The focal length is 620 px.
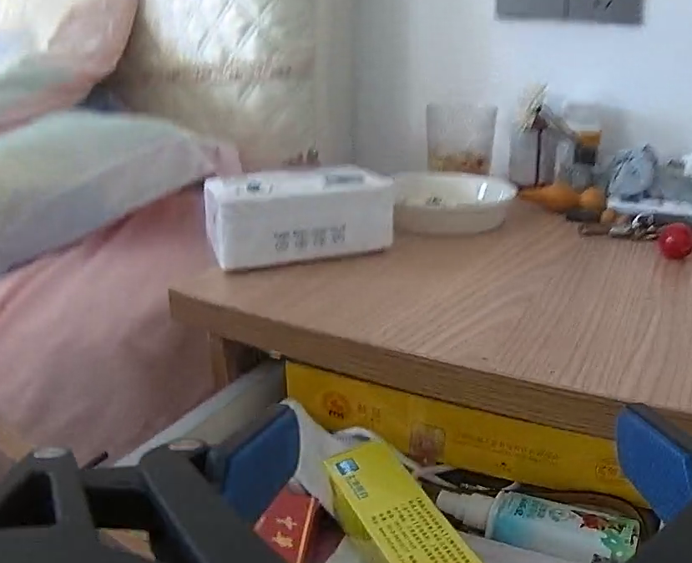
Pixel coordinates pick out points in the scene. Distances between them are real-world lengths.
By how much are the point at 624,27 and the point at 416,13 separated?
0.855ft

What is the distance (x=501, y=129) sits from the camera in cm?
71.8

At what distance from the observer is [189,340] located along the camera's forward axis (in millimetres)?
559

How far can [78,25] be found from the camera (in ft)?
2.436

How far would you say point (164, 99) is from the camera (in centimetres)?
78.4

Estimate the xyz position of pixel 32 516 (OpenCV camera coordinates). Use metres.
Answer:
(-0.047, 0.033, 0.077)

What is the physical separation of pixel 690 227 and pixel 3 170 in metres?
0.626

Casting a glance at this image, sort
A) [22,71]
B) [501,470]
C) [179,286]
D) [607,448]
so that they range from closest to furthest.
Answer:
[607,448] → [501,470] → [179,286] → [22,71]

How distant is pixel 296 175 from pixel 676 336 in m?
0.302

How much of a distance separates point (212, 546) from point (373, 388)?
1.143ft

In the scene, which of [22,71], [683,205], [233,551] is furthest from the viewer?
[22,71]

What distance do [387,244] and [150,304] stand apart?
0.218 meters

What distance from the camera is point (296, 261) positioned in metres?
0.462

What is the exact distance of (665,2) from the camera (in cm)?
57.0

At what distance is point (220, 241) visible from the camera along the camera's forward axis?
0.441 m

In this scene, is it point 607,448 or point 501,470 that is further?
point 501,470

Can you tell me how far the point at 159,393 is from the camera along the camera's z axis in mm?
527

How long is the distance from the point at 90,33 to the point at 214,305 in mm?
548

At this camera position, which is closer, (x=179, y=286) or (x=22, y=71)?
(x=179, y=286)

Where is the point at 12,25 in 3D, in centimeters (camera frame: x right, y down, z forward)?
(-61.2, -43.7, 92.2)

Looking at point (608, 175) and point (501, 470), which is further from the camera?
point (608, 175)

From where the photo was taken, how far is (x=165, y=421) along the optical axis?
53.3cm

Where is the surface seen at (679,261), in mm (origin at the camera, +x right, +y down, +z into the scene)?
(269, -15, 451)
